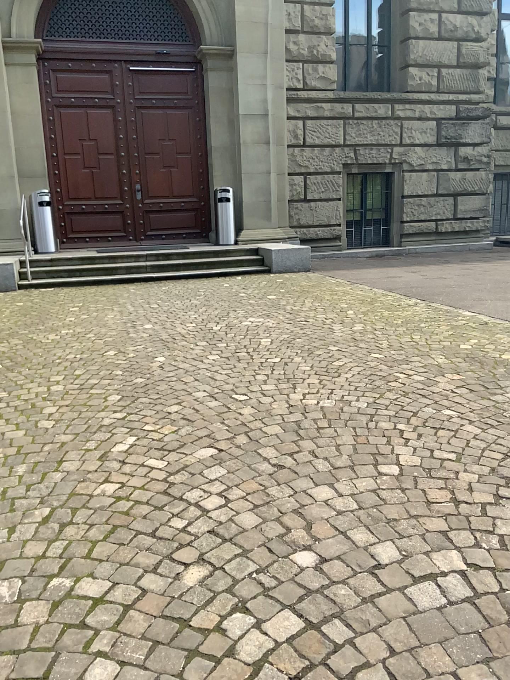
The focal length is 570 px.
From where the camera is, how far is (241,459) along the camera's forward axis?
271 cm

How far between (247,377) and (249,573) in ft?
6.99

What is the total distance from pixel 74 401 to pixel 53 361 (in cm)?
112

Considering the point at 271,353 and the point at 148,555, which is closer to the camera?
the point at 148,555

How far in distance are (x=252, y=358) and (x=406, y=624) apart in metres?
2.87

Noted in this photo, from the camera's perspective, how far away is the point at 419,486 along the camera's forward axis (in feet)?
7.89

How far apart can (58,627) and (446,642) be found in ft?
3.60

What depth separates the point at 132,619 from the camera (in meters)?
1.67

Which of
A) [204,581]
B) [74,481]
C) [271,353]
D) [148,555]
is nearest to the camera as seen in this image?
[204,581]

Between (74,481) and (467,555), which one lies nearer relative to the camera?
(467,555)

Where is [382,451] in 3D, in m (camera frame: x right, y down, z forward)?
(0.62, 0.58, 2.75)

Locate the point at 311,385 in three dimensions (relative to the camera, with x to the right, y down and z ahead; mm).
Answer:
(375, 347, 3750)

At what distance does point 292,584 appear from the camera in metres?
1.80

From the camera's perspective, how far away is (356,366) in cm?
416

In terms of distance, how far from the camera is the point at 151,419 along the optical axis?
10.6 feet

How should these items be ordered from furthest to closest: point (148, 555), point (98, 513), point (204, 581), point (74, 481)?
point (74, 481)
point (98, 513)
point (148, 555)
point (204, 581)

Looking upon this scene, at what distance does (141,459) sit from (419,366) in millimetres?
2280

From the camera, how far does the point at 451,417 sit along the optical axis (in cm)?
317

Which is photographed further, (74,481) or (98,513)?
(74,481)

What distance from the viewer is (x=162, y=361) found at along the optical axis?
4406 mm

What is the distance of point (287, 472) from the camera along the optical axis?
2.56 m

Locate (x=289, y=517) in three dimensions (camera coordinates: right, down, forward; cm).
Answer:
(14, 72, 219)

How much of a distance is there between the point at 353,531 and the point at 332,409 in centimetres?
128
